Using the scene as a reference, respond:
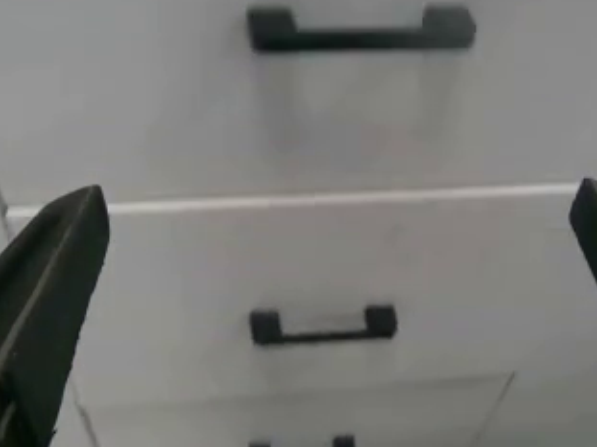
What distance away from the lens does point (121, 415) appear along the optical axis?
51.5cm

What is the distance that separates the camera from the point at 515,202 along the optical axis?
391mm

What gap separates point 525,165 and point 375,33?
14.7 cm

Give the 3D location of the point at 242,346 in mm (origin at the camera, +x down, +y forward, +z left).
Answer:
(92, 464, 42)

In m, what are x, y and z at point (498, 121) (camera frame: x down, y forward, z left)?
(-0.056, 0.343, -0.109)

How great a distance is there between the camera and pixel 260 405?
1.753 feet

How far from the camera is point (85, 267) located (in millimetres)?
115

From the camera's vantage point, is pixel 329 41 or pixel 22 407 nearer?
pixel 22 407

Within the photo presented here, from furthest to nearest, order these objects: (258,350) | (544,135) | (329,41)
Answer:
1. (258,350)
2. (544,135)
3. (329,41)

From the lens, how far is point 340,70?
12.06 inches

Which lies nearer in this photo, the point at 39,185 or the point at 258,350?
the point at 39,185

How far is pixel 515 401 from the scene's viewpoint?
58.8cm

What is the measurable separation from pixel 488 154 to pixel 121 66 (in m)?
0.21

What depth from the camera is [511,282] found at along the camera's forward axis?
452 millimetres

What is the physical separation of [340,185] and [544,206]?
0.14m

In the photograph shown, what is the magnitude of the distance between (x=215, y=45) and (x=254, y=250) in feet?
0.47

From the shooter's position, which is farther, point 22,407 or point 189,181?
point 189,181

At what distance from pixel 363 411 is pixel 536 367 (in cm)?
15.8

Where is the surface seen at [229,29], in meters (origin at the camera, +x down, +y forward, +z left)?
(-0.087, 0.282, 0.032)

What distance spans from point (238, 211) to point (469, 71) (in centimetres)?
14.8

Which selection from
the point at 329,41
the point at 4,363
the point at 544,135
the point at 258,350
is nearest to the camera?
the point at 4,363

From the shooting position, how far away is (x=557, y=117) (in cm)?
34.7

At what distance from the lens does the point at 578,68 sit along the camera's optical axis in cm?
32.4
